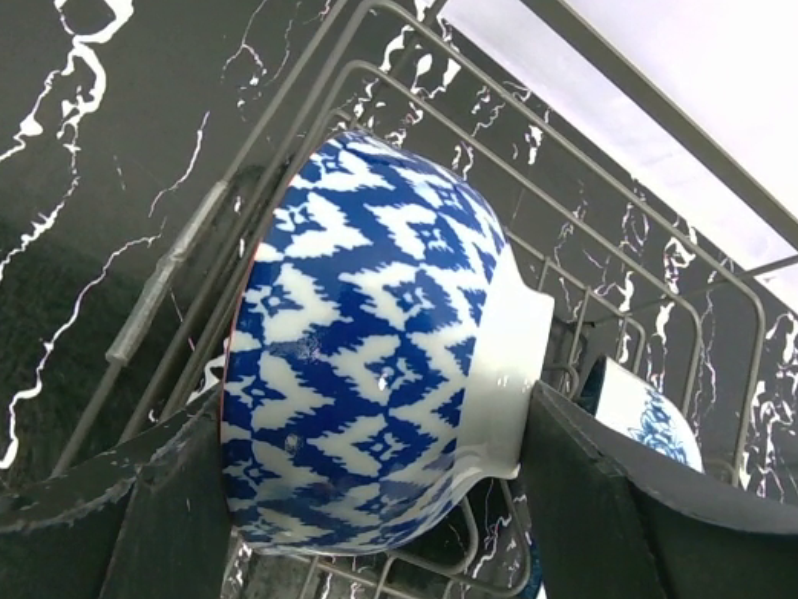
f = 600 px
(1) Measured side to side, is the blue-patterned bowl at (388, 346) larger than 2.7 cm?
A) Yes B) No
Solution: A
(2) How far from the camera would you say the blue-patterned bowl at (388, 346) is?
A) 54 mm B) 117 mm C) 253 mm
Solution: B
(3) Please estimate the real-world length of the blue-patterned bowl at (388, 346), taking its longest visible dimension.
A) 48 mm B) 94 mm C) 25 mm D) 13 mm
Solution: B
